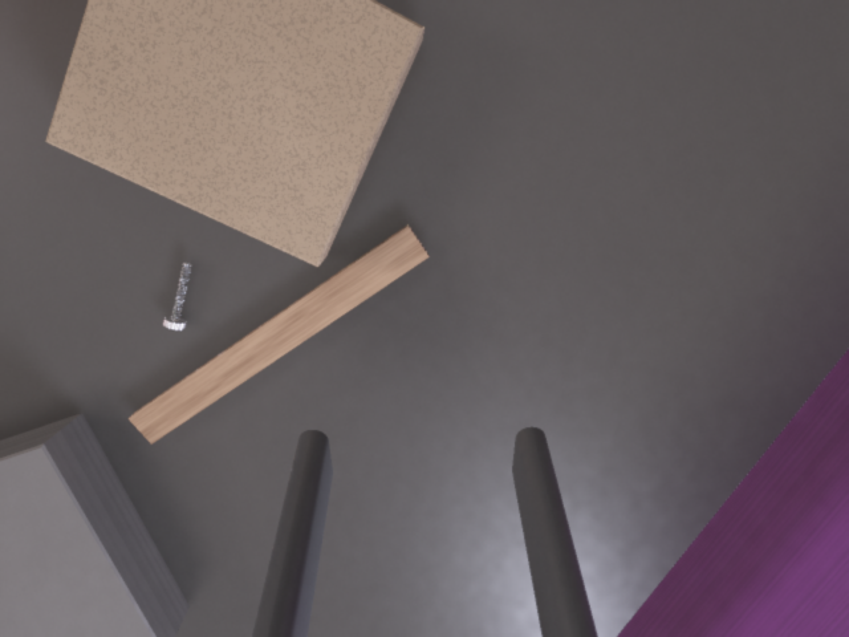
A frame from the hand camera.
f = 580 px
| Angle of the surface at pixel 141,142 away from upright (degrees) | 90 deg |
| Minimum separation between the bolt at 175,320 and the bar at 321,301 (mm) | 15 millimeters |
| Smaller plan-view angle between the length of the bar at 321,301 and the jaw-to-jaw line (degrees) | 33 deg |
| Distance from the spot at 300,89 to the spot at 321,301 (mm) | 70 millimeters |
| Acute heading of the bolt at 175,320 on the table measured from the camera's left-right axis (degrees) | 72 deg |
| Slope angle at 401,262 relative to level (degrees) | 0 deg |
